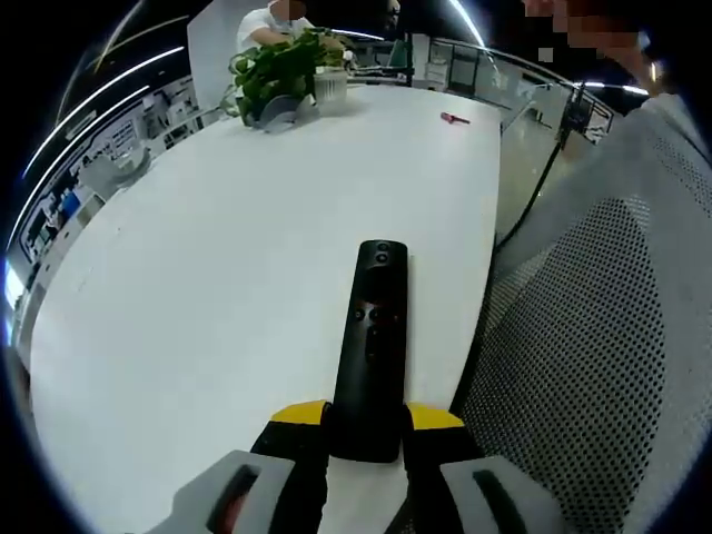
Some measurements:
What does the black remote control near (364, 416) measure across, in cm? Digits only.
4
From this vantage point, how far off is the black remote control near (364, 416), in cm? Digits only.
10
